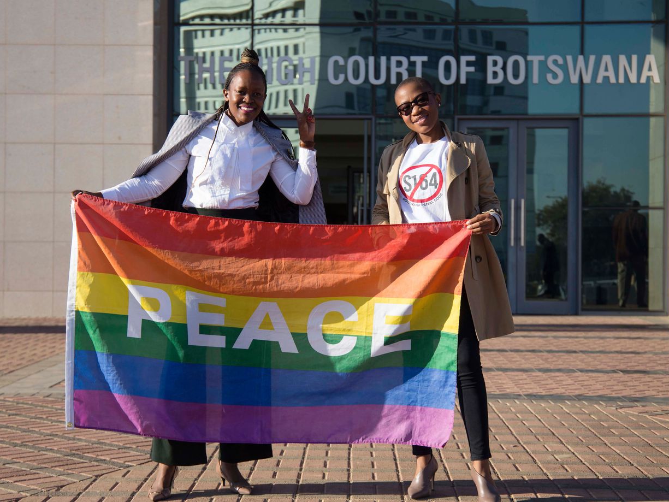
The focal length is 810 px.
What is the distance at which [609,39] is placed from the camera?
13783 mm

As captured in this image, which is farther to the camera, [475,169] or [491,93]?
[491,93]

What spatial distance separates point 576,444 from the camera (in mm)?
4959

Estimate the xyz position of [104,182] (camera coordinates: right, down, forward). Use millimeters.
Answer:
(-3648, -1083, 12885)

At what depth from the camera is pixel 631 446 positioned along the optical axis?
16.1 ft

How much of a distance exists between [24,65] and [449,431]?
11191mm

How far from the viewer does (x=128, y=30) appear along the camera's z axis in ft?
42.0

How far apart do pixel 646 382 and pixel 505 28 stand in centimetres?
822

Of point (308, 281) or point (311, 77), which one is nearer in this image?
point (308, 281)

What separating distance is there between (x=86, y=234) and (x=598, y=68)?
460 inches

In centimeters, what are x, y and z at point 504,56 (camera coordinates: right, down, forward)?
(289, -331, 1384)

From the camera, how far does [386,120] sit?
45.9ft

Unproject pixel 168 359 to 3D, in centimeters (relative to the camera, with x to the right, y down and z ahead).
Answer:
(-79, 52, 385)

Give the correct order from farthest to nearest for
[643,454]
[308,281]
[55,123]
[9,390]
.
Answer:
[55,123] > [9,390] > [643,454] > [308,281]

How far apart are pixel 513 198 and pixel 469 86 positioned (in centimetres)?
205

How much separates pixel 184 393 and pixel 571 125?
37.5ft

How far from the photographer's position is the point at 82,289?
3.90m

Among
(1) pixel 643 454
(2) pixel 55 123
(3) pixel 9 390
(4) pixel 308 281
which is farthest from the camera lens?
(2) pixel 55 123

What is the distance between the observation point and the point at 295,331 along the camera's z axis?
3.91 metres

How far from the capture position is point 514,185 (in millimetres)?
13777

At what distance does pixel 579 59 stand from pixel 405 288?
1106 cm

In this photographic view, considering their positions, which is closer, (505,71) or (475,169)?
(475,169)

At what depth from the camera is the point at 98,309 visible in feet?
12.7
